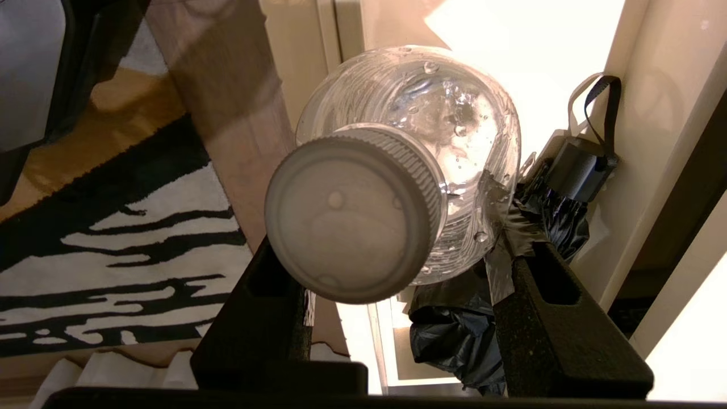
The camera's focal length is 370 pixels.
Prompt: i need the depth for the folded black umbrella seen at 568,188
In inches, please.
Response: 10.9 inches.

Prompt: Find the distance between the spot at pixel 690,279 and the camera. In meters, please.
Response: 0.205 meters.

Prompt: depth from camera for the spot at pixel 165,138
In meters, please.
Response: 0.590 meters.

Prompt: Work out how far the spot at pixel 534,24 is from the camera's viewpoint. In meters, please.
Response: 0.241 meters.

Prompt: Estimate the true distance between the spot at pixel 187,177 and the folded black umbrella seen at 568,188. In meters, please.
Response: 0.591 meters.

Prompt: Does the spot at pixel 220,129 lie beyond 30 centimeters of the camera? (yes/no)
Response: Yes.

